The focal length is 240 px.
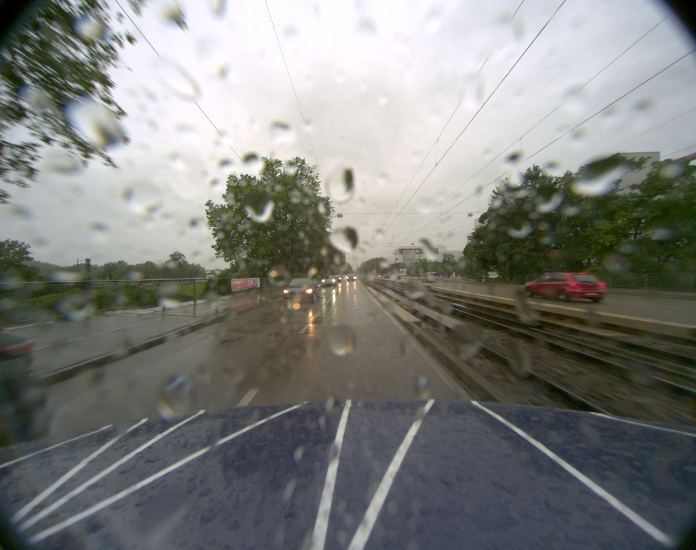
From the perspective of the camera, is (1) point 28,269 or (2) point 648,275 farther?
(1) point 28,269

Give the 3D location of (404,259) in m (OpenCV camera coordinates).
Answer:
(16.07, -5.43, 71.16)

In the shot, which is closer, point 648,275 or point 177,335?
point 177,335

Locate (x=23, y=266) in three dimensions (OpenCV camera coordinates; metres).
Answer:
(-56.31, -1.90, 42.26)

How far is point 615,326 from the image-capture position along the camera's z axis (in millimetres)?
7198

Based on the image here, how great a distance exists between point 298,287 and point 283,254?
33.1 m

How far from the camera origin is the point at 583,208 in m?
28.0

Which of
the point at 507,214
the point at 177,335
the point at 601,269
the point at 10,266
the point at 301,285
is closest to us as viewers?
the point at 177,335

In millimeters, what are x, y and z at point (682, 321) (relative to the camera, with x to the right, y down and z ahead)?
(10263, 1333, 7536)

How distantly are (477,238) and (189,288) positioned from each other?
39551mm

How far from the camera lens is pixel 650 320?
775 centimetres

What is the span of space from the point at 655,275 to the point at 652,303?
9321 mm

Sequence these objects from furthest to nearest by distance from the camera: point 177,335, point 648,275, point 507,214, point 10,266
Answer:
point 10,266 → point 507,214 → point 648,275 → point 177,335

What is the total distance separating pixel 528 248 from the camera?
30.6 meters

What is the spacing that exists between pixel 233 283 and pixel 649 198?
117 ft

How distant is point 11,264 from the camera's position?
41709 millimetres

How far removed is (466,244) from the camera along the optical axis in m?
40.1

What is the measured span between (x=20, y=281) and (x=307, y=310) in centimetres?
6237

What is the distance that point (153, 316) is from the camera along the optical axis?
964 cm

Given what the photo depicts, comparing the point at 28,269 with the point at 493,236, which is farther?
the point at 28,269

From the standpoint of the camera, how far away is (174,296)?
439 inches

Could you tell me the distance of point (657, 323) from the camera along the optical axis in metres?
7.29

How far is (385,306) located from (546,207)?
32918 millimetres
